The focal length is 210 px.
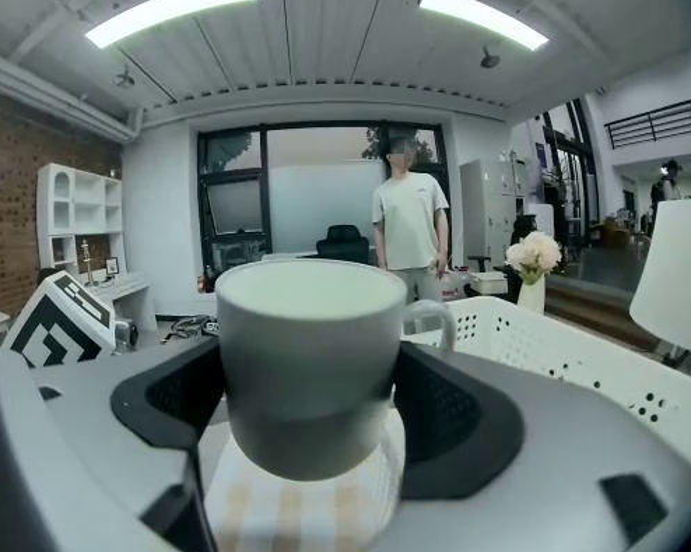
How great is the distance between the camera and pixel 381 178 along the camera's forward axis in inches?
107.45

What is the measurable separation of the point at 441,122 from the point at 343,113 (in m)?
1.51

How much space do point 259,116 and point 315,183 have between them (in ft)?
3.79

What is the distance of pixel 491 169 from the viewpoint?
2.17 meters

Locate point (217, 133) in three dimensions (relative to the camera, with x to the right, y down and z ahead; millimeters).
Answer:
(-1735, -1943, 2159)

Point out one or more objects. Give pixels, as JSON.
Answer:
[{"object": "basket", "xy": [578, 361]}, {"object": "cup", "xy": [309, 361]}]

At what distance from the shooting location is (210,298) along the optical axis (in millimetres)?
2329

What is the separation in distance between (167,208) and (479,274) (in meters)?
3.60

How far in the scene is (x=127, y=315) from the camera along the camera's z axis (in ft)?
6.05

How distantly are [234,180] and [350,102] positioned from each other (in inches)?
72.07

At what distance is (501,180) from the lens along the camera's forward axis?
2.22m

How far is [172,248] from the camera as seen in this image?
2.09 metres

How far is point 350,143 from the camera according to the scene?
256.2 cm

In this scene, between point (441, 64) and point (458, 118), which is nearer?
point (441, 64)

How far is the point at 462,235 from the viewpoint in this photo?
2753 mm

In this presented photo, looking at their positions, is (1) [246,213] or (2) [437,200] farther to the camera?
(1) [246,213]

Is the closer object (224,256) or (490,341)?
(490,341)

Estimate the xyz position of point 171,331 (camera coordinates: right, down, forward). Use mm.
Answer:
(-1965, 731, 1964)
